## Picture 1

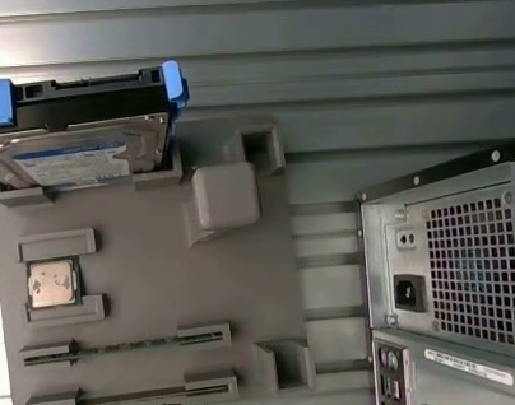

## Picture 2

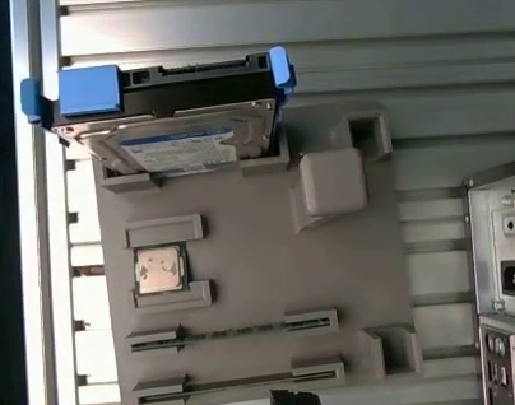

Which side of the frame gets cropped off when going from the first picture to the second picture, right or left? Right
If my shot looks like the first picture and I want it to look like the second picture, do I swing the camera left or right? Left
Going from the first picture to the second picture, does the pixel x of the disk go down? No
